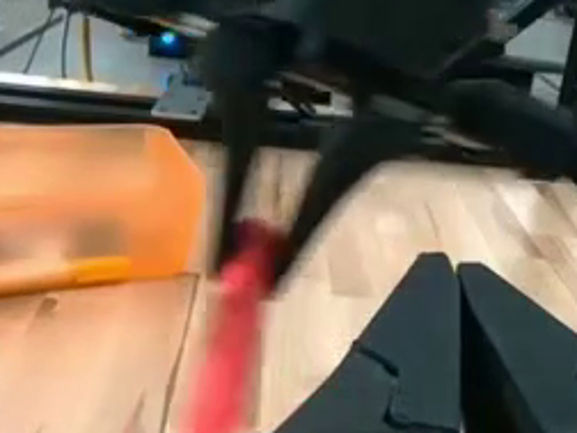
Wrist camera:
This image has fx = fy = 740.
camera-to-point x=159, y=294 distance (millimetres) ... 471
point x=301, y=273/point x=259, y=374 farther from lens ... point x=301, y=273
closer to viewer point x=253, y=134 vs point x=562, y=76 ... point x=253, y=134
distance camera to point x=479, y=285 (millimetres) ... 93
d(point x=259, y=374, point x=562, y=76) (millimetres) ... 532
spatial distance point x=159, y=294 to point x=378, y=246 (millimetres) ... 173
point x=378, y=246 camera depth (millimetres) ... 561
